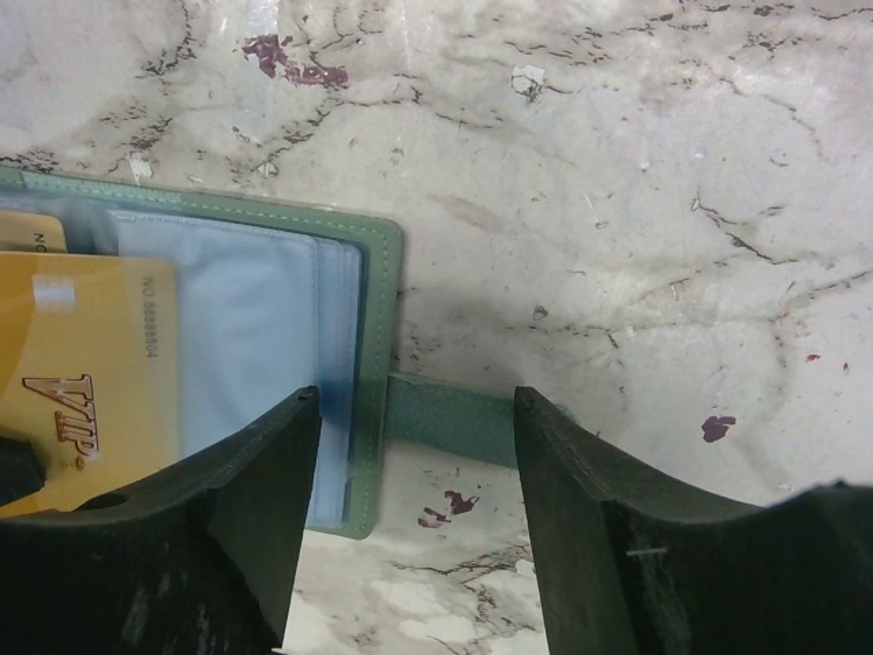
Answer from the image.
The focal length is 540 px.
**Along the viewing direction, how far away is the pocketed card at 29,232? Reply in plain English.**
It's roughly 13.6 cm from the lens.

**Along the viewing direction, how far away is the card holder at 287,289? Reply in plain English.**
It's roughly 14.4 cm from the lens.

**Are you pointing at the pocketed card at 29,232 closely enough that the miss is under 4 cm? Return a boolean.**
false

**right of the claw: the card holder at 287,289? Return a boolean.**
false

